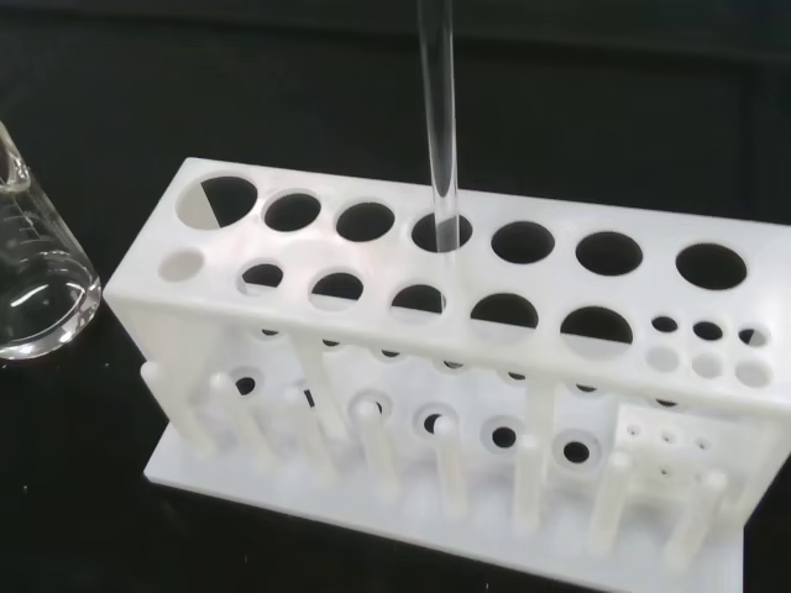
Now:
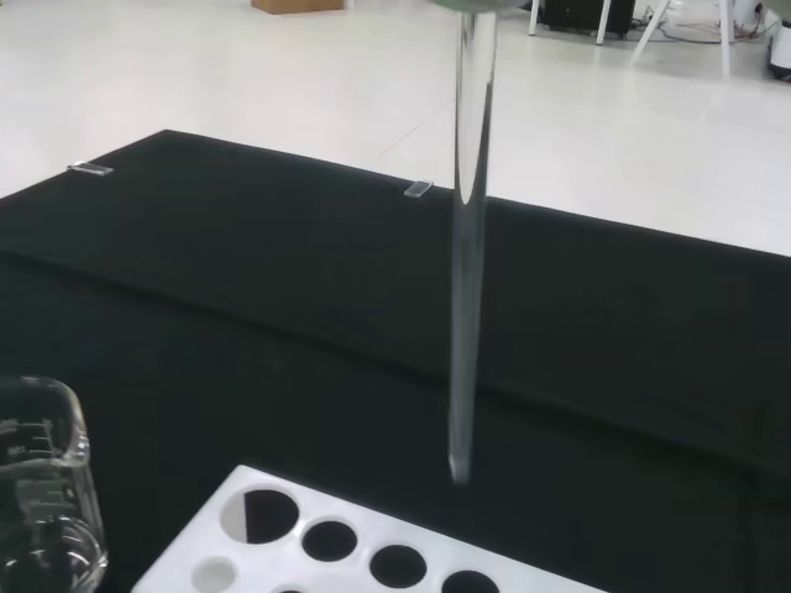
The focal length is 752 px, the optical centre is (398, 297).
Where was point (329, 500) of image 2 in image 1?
[287, 175]
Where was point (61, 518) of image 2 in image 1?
[42, 253]
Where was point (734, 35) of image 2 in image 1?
out of view
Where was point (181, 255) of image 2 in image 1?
out of view
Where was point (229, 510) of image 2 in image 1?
[186, 202]
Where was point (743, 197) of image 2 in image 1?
out of view
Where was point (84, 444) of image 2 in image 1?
[21, 166]
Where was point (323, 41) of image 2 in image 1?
out of view
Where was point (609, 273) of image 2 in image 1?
out of view
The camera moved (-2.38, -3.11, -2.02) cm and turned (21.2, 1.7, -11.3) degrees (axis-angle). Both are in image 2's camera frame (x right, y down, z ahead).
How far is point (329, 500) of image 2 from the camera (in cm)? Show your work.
Same point in image 1: (287, 175)
Lens distortion: small
Without the rotation = (287, 175) rotated by (-21.2, -1.7, 11.3) degrees = (262, 433)
Shift in x = 262 - 329 = -67 px
Pixels from centre = 262 - 398 = -136 px
Depth = (focal length * move right - pixels from centre * move ahead) / shift = (752 * (-2.38) - (-136) * (-2.02)) / (-67) = (-1789.76 - 274.72) / (-67) = -2064.48 / (-67) = 30.8 cm
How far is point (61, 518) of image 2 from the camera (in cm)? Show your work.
Same point in image 1: (42, 253)
Lens distortion: small
Without the rotation = (42, 253) rotated by (-21.2, -1.7, 11.3) degrees = (-9, 462)
Shift in x = -9 - 61 = -70 px
Pixels from centre = -9 - 398 = -407 px
Depth = (focal length * move right - pixels from centre * move ahead) / shift = (752 * (-2.38) - (-407) * (-2.02)) / (-70) = (-1789.76 - 822.14) / (-70) = -2611.9 / (-70) = 37.3 cm
